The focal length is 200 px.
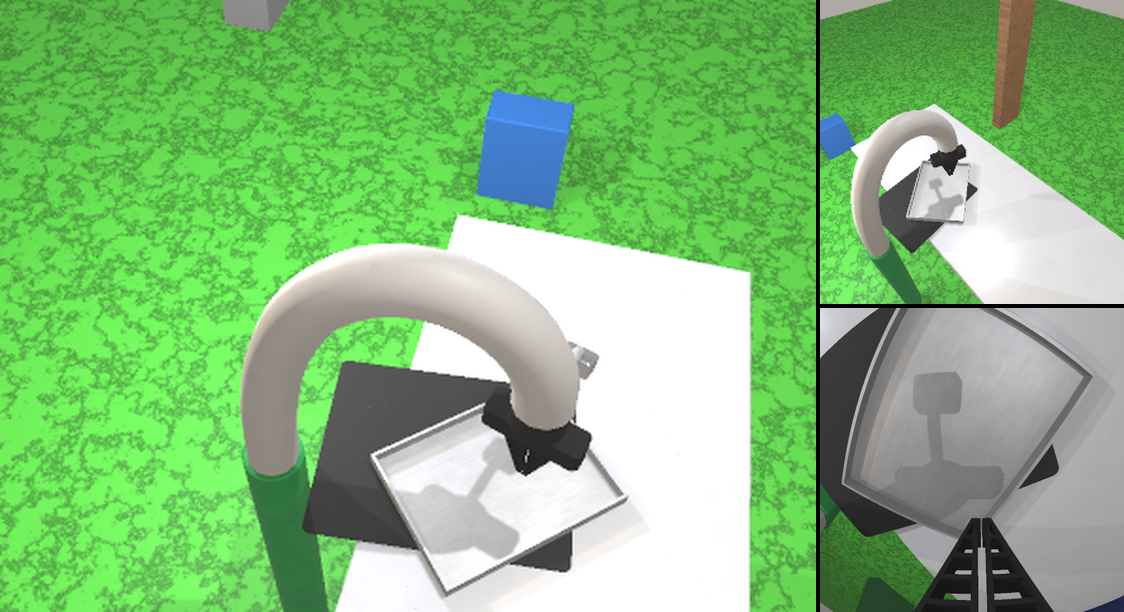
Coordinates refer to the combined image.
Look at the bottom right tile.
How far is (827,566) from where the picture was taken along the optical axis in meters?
1.796

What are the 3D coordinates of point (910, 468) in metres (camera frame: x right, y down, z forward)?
(-0.083, 0.011, 0.265)

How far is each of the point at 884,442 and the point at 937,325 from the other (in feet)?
0.518

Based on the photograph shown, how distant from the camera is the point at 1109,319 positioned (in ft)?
0.539

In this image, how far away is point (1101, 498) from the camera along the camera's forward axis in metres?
0.282

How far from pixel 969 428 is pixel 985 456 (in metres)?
0.042

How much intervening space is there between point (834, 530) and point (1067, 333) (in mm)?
1963

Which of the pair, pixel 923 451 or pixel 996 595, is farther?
pixel 996 595

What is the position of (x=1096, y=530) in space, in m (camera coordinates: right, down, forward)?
(0.232, 0.133, 0.316)

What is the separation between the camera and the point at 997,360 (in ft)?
0.656

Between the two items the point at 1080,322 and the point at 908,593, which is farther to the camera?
the point at 908,593

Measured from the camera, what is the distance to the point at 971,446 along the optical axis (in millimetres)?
247

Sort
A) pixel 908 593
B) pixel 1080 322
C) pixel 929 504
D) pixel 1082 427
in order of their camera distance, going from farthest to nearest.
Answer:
pixel 908 593 → pixel 929 504 → pixel 1082 427 → pixel 1080 322

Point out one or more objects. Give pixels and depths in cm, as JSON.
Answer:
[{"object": "tray", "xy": [958, 413], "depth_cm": 22.9}]

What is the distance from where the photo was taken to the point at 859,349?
19.7 centimetres

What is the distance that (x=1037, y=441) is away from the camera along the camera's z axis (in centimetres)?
23.9

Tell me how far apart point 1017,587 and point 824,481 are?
13.67 inches

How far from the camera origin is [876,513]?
1.027ft
